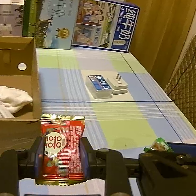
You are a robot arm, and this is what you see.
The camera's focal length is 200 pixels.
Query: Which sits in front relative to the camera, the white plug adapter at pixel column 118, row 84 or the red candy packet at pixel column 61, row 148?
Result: the red candy packet
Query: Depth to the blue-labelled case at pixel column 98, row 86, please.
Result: 579 mm
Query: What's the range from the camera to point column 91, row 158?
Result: 110 mm
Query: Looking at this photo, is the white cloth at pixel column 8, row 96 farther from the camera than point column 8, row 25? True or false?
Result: false
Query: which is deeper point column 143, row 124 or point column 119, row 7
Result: point column 119, row 7
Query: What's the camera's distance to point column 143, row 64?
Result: 1149 mm
